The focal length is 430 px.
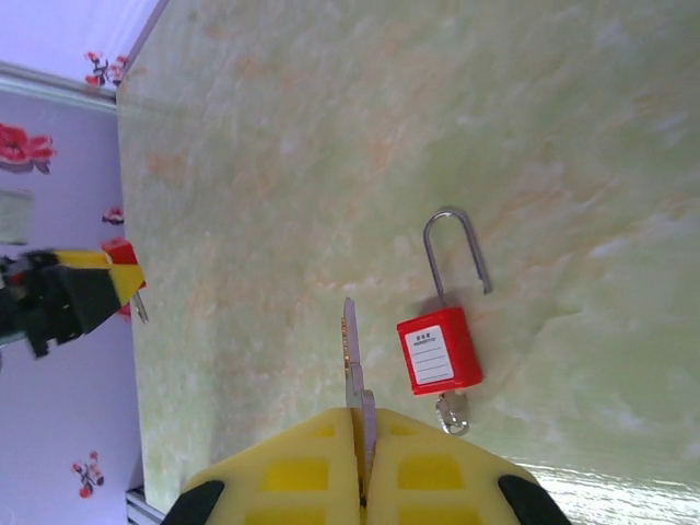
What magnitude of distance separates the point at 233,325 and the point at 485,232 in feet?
0.999

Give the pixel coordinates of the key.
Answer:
(351, 351)

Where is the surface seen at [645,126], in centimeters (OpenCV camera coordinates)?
(13.1, -6.1, 18.8)

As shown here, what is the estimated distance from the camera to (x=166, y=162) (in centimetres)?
58.7

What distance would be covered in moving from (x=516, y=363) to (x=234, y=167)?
0.346m

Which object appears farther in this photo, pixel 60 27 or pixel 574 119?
pixel 60 27

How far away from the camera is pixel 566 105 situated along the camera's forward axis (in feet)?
0.697

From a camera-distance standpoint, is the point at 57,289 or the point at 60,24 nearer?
the point at 57,289

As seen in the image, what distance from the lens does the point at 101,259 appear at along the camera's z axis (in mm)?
400

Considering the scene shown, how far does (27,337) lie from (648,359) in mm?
403

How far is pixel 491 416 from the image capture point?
0.243 meters

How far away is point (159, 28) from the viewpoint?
60.9cm

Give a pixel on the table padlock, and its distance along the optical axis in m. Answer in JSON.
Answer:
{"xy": [439, 352], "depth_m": 0.244}

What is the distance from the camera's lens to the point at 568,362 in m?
0.212

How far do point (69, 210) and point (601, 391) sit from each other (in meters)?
0.858

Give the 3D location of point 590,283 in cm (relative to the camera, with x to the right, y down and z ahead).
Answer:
(11.5, 1.0, 20.5)

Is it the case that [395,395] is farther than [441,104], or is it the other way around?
[395,395]

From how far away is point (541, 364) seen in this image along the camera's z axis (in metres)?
0.222

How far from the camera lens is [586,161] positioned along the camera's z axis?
20.6cm
